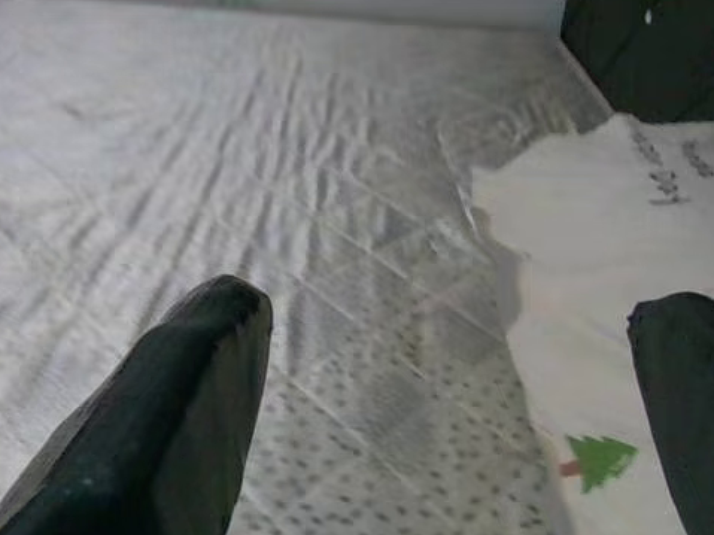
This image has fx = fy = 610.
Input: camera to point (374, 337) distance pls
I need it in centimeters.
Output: 59.8 cm.
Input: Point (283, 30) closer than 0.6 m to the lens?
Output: No.
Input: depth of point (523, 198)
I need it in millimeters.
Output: Point (523, 198) sits about 631 mm away.
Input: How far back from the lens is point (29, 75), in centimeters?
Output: Estimated at 104.5 cm.
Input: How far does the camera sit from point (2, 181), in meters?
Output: The camera is 0.790 m from point (2, 181).
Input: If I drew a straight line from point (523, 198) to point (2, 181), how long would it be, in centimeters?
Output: Somewhere around 63.7 cm.
